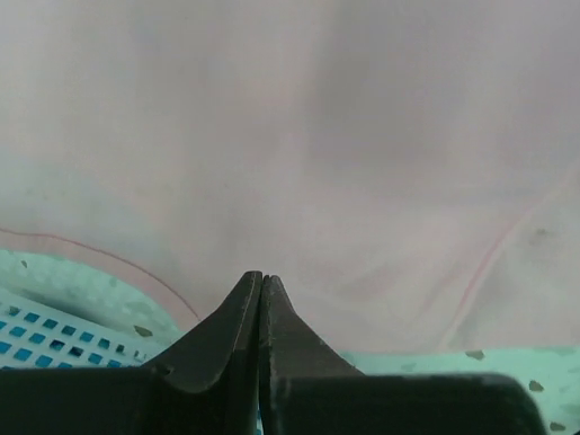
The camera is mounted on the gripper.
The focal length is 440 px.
Prompt: For the pink cloth located at <279, 104> and the surface at <560, 249>, whose distance to the camera is larger?
Response: the surface at <560, 249>

Prompt: How far from the pink cloth located at <279, 104> is the surface at <77, 356>? Roughly is fine.
Response: 17 cm

Prompt: Roughly how much farther back than the surface at <230, 103> is the surface at <77, 356>? Roughly is fine.
Response: 5 cm

Prompt: need distance the surface at <511, 281> to the surface at <230, 103>
Roughly is fine.
Response: 16 cm

Prompt: Estimate the camera's range to the surface at <567, 262>. Roughly is fine.
Response: 21 cm

Prompt: How far is the surface at <511, 281> from me, looking through this camera? Roughly is fine.
Response: 22 cm

